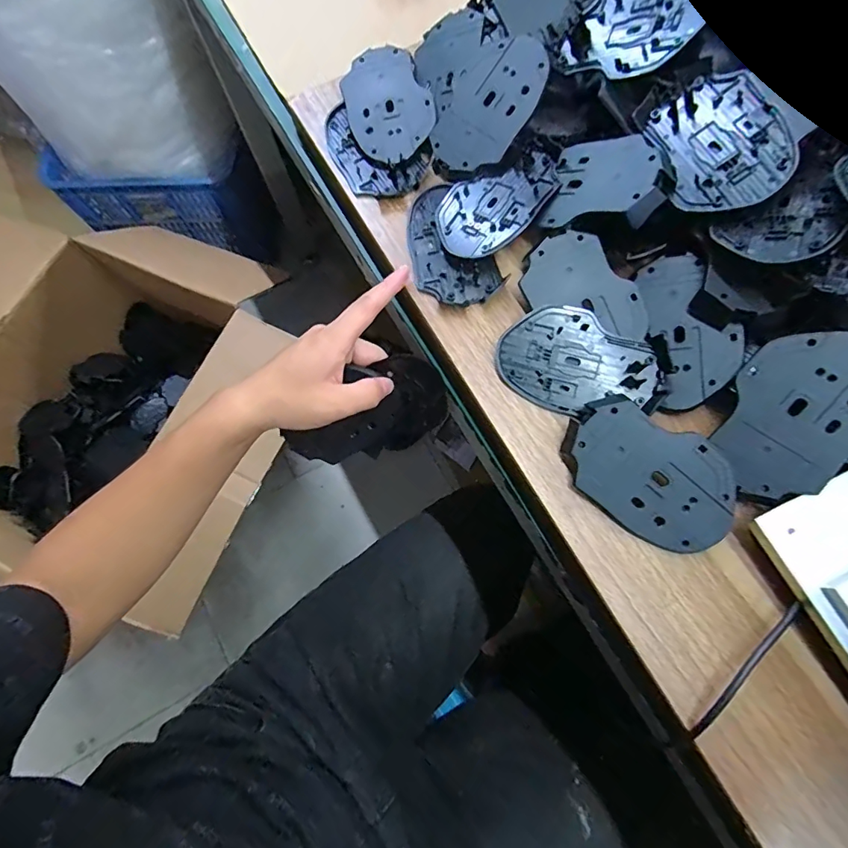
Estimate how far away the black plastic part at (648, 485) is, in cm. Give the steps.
Opposite edges: (565, 435), (735, 517)
Real size ≈ 12.4 cm
Size in the image = sqrt((735 - 565)^2 + (517 - 435)^2) = 189 px
Focal length ≈ 470 px
Depth = focal length * real size / size in the image = 470 * 12.4 / 189 = 30.8 cm
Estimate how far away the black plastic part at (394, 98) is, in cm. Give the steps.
Opposite edges: (361, 53), (412, 156)
Real size ≈ 9.8 cm
Size in the image = sqrt((412 - 361)^2 + (156 - 53)^2) = 115 px
Depth = focal length * real size / size in the image = 470 * 9.8 / 115 = 40.1 cm
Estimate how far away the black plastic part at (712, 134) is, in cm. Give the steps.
Opposite edges: (669, 194), (797, 141)
Real size ≈ 9.4 cm
Size in the image = sqrt((797 - 669)^2 + (194 - 141)^2) = 139 px
Depth = focal length * real size / size in the image = 470 * 9.4 / 139 = 31.8 cm
